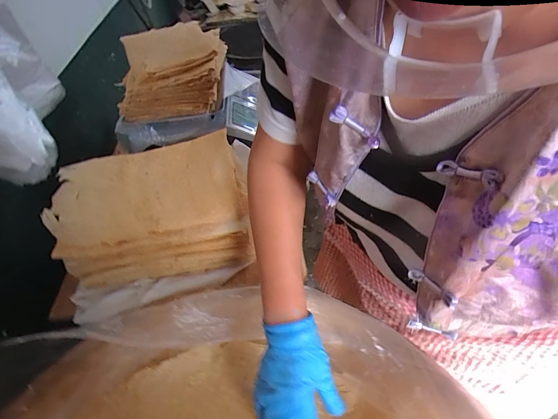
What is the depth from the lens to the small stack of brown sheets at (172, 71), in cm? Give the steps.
Edges: (122, 80), (223, 80)
Physical size parallel to the image plane ~ 24.1 cm
Apparent size = 223 - 122 = 101 px
Focal length ~ 310 px
Depth = focal length * physical size / apparent size = 310 * 24.1 / 101 = 74.0 cm
